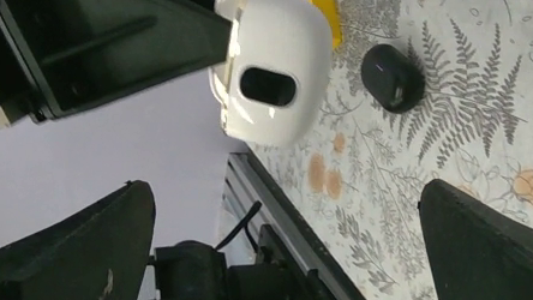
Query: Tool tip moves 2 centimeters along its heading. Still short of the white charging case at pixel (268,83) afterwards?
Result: Yes.
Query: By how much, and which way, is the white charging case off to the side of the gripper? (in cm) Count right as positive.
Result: -0.6
